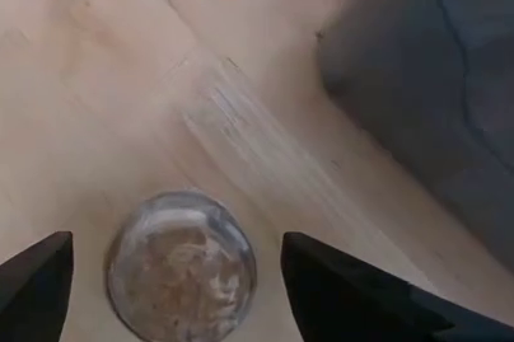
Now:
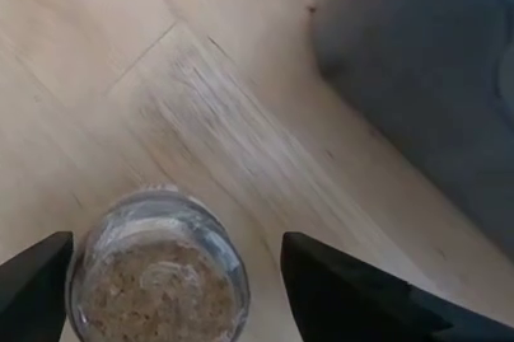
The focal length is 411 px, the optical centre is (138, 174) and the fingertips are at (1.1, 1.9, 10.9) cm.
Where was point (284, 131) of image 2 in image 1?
[294, 142]
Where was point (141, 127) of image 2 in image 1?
[167, 136]
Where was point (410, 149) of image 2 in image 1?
[407, 161]
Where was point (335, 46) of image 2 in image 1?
[338, 69]
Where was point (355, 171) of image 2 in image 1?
[359, 178]
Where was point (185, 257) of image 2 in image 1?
[206, 242]
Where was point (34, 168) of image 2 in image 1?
[72, 171]
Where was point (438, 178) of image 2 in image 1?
[433, 188]
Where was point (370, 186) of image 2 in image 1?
[373, 192]
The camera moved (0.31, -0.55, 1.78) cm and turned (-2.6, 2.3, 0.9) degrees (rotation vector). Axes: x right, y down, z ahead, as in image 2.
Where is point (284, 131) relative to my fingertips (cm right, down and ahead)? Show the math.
In image 1: (294, 142)
Lens distortion: small
With the camera's turn undone = (294, 142) rotated by (2.6, -2.3, -0.9) degrees = (275, 121)
Shift in y = 121 - 131 = -10 px
Pixels from centre = 121 - 174 = -53 px
Depth = (focal length * move down - pixels from centre * move ahead) / shift = (411 * (-0.55) - (-53) * 1.78) / (-10) = (-226.05 - (-94.34)) / (-10) = -131.71 / (-10) = 13.2 cm
Right of the camera = (x - centre x) * depth / focal length = (284 - 138) * 13.2 / 411 = 4.7 cm
Down from the camera = (y - centre y) * depth / focal length = (131 - 174) * 13.2 / 411 = -1.4 cm
Offset = (right, down, depth) - fingertips = (4.7, -1.4, 13.2) - (1.1, 1.9, 10.9) = (3.6, -3.3, 2.3) cm
Between the fingers? no
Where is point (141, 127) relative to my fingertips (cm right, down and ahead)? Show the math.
In image 1: (167, 136)
Lens distortion: small
With the camera's turn undone = (167, 136) rotated by (2.6, -2.3, -0.9) degrees = (150, 117)
Shift in y = 117 - 127 = -10 px
Pixels from centre = 117 - 174 = -57 px
Depth = (focal length * move down - pixels from centre * move ahead) / shift = (411 * (-0.55) - (-57) * 1.78) / (-10) = (-226.05 - (-101.46)) / (-10) = -124.59 / (-10) = 12.5 cm
Right of the camera = (x - centre x) * depth / focal length = (141 - 138) * 12.5 / 411 = 0.1 cm
Down from the camera = (y - centre y) * depth / focal length = (127 - 174) * 12.5 / 411 = -1.4 cm
Offset = (right, down, depth) - fingertips = (0.1, -1.4, 12.5) - (1.1, 1.9, 10.9) = (-1.0, -3.3, 1.6) cm
Between the fingers? no
